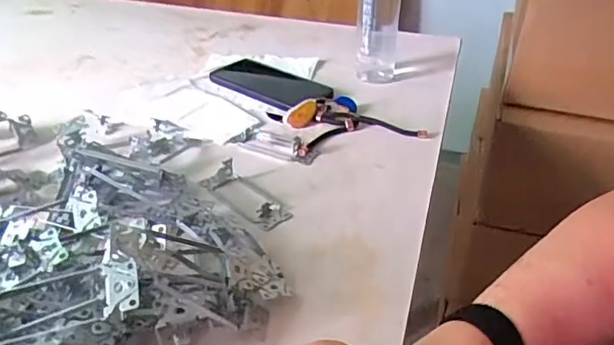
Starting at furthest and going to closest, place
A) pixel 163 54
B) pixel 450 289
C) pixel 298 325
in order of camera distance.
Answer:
1. pixel 450 289
2. pixel 163 54
3. pixel 298 325

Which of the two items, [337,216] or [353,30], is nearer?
[337,216]

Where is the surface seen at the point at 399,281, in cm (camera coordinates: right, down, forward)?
(7.7, 9.0, 43.5)

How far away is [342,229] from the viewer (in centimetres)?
49.2

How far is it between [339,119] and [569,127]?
1.391 ft

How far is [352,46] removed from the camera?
2.820ft

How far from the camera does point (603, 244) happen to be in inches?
13.73

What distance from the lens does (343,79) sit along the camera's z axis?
0.75 metres

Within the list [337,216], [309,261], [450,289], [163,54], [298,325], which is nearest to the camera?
[298,325]

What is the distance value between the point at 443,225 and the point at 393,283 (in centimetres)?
92.9

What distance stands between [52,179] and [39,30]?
454 millimetres

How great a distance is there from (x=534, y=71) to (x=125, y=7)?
0.71m

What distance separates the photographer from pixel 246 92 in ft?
2.30

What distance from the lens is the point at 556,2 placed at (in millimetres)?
771

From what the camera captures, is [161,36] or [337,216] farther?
[161,36]

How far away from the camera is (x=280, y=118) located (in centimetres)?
66.7

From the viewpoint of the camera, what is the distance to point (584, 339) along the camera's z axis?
340 mm

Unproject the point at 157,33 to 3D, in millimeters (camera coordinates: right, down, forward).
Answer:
(-236, -220, 878)

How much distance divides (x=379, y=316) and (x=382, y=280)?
0.04m

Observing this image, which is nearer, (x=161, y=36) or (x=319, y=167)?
(x=319, y=167)

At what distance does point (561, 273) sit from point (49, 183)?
0.46 m

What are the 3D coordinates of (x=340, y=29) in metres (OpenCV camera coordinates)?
(0.055, -0.233, 0.883)

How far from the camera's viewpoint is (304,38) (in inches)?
34.84
